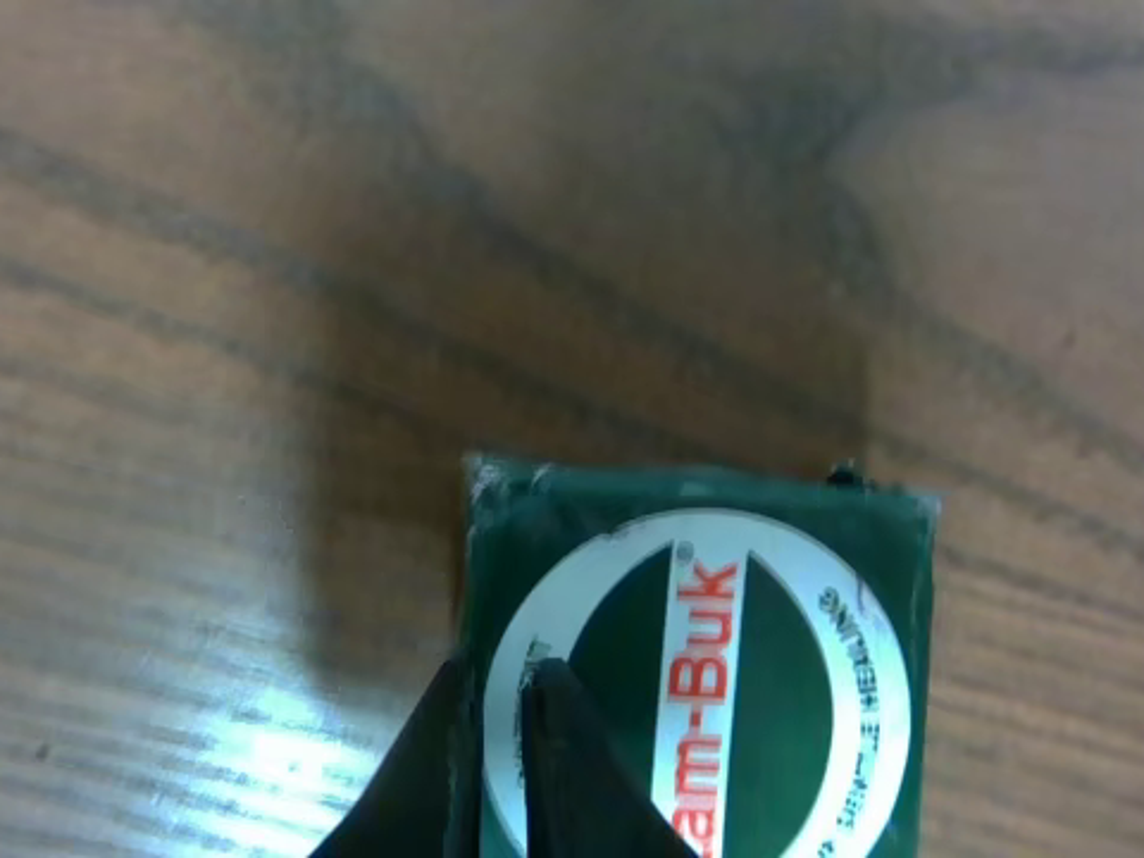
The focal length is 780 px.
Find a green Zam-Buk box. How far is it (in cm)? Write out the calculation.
Pixel: (723, 592)
Edge pixels: (473, 656), (926, 675)
Apparent span = √((926 - 473)² + (675 - 656)²) = 453 px
Real span ≈ 5.8 cm
Depth = focal length × real span / apparent span = 780 × 5.8 / 453 = 10.0 cm
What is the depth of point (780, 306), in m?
0.127
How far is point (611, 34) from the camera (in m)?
0.124
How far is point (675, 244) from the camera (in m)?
0.126
